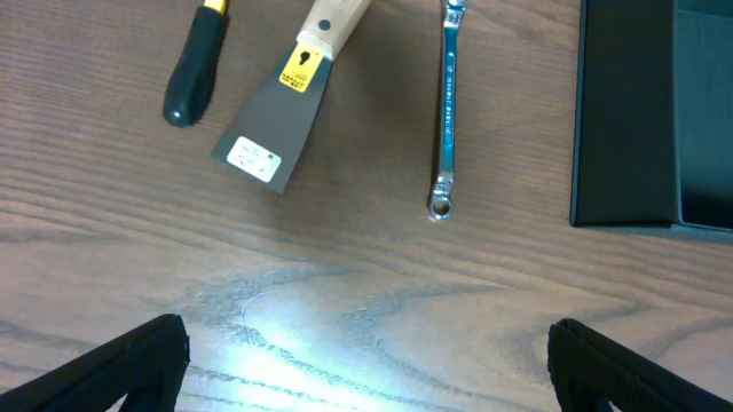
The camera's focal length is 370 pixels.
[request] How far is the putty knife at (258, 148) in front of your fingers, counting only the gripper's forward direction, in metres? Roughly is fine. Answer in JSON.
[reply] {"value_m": 0.16}
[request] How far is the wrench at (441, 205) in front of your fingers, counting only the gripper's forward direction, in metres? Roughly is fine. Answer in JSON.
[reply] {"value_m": 0.15}
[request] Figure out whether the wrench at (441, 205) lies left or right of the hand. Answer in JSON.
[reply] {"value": "right"}
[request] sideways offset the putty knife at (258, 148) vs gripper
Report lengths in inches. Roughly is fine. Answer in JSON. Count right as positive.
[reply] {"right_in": -3}
